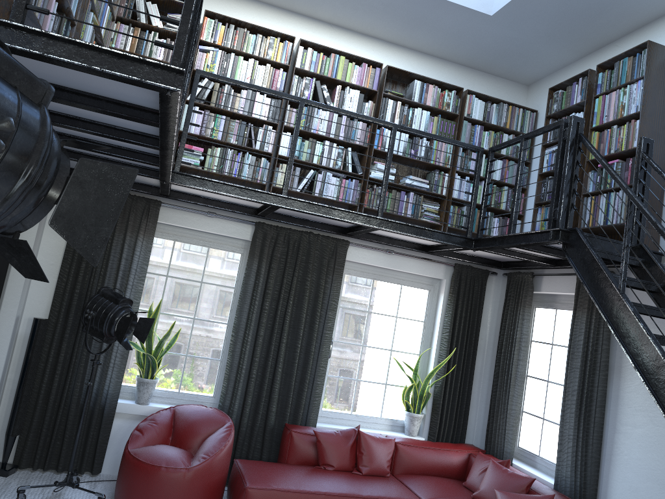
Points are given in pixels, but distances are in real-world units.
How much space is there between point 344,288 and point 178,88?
3.85 m

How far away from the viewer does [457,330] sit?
5872 millimetres

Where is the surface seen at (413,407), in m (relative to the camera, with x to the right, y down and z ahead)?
(0.81, 1.81, 5.75)

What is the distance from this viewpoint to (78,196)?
107 cm

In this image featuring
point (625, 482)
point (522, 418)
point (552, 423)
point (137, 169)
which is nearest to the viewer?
point (137, 169)

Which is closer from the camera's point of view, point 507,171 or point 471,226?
point 471,226

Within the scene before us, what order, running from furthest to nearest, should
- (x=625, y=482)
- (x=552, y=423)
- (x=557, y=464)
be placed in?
(x=552, y=423), (x=557, y=464), (x=625, y=482)

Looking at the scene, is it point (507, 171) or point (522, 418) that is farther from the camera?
point (507, 171)

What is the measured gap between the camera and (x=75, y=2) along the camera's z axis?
3154 millimetres

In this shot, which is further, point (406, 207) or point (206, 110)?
point (406, 207)

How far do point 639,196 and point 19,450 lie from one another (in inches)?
206

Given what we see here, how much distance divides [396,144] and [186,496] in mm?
3558

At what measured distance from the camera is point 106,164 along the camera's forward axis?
1.11 metres

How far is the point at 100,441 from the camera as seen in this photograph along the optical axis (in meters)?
4.79

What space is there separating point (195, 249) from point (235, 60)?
1790mm

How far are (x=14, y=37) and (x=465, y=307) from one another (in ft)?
15.9

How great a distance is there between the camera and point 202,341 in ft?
17.6

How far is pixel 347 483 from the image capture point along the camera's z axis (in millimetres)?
4587

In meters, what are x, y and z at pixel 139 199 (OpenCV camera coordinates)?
(-1.70, -0.23, 5.08)

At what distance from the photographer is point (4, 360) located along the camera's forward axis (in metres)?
4.55

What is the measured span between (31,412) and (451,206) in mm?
4177

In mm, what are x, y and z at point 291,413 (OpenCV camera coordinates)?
(-381, 1729, 5318)

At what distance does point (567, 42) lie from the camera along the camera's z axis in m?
5.41
